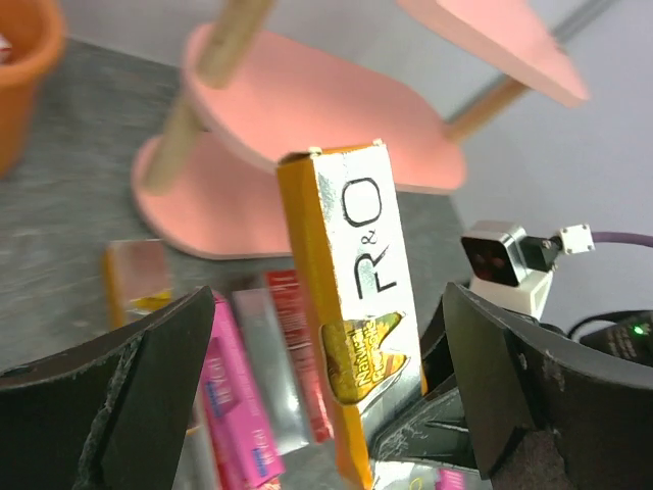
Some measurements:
[INFO] spatial distance the surface at column 261, row 462 to the surface at column 159, row 355 (mm): 274
[INFO] the surface at column 261, row 462 distance to camera (mm): 330
[INFO] z offset the surface at column 478, row 124 from the surface at column 246, row 382 (mm): 183
[INFO] estimated depth of the surface at column 159, row 355 (mm): 102
[INFO] larger camera distance the surface at column 311, row 415 or the surface at column 637, row 222: surface at column 637, row 222
